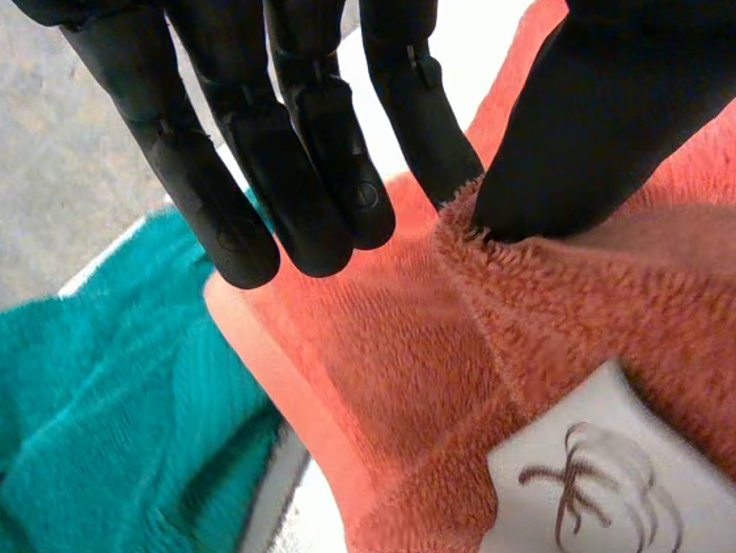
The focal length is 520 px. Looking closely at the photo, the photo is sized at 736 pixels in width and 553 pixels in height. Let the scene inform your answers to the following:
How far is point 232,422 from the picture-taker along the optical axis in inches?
7.58

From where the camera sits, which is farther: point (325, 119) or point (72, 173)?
point (72, 173)

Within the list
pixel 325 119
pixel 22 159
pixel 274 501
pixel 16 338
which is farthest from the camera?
pixel 22 159

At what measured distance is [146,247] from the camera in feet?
1.042

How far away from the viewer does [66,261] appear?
1.983 ft

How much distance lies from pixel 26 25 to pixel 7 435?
43.4 centimetres

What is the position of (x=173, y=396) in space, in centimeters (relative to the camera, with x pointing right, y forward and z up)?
(-7.8, 20.6, -4.8)

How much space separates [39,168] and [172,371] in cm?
45.5

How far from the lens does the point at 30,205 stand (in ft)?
1.847

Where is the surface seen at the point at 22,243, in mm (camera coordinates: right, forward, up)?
(-384, 577, 37)

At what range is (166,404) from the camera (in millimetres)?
207

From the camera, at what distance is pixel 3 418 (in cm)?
24.5

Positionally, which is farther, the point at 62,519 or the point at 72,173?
the point at 72,173

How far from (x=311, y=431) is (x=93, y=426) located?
105mm

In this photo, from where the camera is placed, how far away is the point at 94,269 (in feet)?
1.075

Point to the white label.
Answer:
(616, 499)

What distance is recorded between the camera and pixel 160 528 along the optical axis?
17.1cm

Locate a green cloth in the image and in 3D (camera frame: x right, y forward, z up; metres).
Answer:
(105,409), at (-0.113, 0.222, -0.057)

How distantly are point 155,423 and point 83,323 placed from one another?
10.8 centimetres
